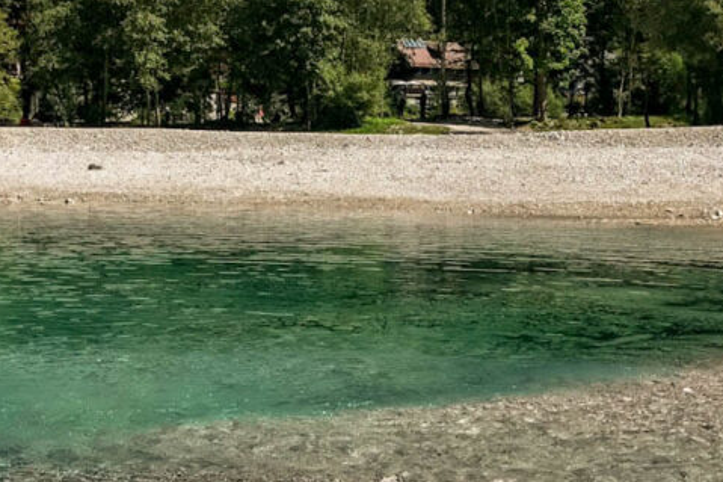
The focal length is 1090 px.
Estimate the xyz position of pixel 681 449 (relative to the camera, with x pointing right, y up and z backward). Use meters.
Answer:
(3.19, -2.07, -10.77)

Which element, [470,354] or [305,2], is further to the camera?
[305,2]

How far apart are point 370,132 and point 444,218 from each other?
23.1m

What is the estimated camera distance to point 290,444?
11527 mm

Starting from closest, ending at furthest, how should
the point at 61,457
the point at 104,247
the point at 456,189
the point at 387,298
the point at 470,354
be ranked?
the point at 61,457, the point at 470,354, the point at 387,298, the point at 104,247, the point at 456,189

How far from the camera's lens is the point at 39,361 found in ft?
51.5

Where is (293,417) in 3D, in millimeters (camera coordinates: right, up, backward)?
(-748, -1976, -12567)

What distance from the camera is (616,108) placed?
75813mm

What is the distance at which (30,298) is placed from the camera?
20645mm

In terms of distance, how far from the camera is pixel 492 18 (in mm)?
57872

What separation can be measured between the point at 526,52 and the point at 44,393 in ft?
151

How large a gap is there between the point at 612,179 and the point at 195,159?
682 inches

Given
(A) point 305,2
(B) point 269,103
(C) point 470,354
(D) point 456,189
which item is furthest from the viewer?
(B) point 269,103

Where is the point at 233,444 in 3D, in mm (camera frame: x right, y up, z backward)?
(-1307, -2089, -11595)

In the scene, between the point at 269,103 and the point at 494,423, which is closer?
the point at 494,423

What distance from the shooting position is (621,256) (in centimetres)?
2462

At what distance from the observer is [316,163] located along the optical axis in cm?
4271

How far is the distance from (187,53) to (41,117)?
1747cm

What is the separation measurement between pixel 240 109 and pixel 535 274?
51.6m

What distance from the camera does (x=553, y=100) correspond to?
66290 mm

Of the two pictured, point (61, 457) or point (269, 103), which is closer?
point (61, 457)

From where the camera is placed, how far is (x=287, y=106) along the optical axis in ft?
235

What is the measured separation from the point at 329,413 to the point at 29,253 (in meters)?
15.6
